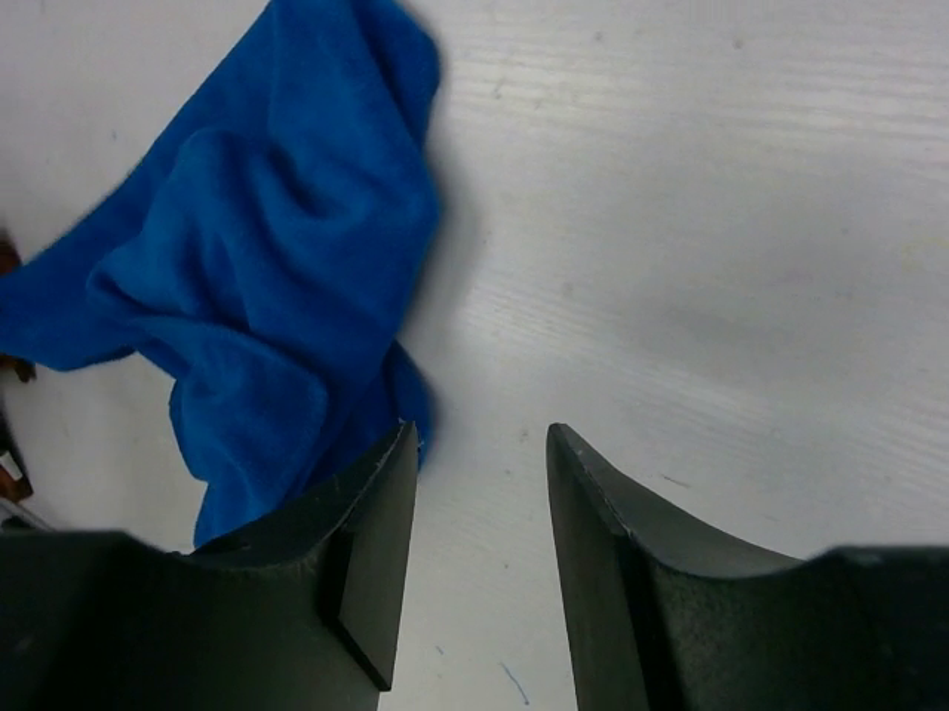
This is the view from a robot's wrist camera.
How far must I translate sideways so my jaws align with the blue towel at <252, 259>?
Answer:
For the blue towel at <252, 259>: 8.7 centimeters left.
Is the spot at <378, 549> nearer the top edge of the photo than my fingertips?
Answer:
No.
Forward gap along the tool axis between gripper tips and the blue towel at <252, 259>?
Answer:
That'd be 9.0 centimeters.
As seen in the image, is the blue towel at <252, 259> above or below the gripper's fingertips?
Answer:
In the image, the blue towel at <252, 259> is above the gripper's fingertips.
